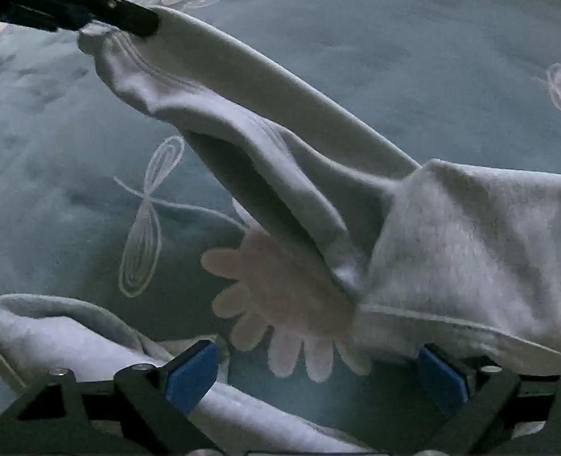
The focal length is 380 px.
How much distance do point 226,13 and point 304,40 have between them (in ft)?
0.40

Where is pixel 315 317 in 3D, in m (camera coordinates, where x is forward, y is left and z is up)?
(0.203, -0.018, -0.049)

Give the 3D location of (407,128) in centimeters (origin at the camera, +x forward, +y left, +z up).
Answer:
(25.7, -8.9, 7.2)

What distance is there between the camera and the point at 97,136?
321mm

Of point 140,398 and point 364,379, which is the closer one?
point 140,398

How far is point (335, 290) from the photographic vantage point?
0.21 metres

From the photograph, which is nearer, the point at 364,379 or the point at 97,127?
the point at 364,379

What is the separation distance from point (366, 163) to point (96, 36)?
0.568 feet

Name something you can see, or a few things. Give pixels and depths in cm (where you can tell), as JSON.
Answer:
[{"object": "grey sweat garment", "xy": [513, 256]}, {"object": "teal flowered bedspread", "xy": [384, 33], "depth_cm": 31.8}]

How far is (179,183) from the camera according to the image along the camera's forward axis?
268 mm

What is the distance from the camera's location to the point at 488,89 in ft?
0.86

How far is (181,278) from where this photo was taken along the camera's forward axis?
0.759 ft

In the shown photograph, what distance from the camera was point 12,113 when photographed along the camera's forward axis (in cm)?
40.6

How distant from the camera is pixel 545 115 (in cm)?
24.2

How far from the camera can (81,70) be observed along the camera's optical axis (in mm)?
401

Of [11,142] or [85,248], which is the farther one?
[11,142]

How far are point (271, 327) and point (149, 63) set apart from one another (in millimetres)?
160

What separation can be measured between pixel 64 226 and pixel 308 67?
0.24 meters
